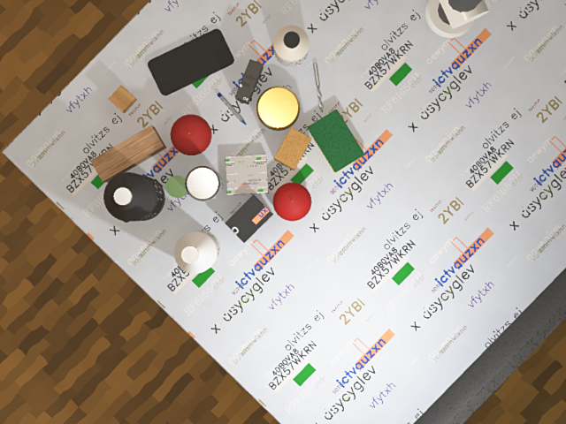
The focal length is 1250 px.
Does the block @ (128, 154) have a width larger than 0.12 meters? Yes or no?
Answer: no
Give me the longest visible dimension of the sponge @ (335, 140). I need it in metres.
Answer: 0.1 meters
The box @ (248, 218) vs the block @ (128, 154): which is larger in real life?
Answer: the block
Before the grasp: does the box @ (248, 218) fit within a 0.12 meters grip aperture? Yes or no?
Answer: yes
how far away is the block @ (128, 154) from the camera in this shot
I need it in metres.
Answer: 2.4 meters
